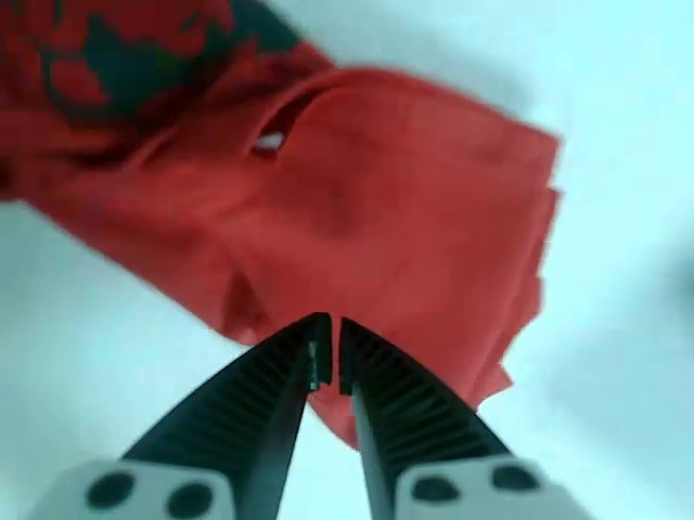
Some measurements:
So how far away from us is the spot at pixel (573, 380) in this picture in inches?

7.9

Please give distance of the spot at pixel (140, 234) from the spot at pixel (573, 380). I need it in inches.

6.8

Which is further off, the spot at pixel (140, 234) or the spot at pixel (550, 467)?

spot at pixel (550, 467)

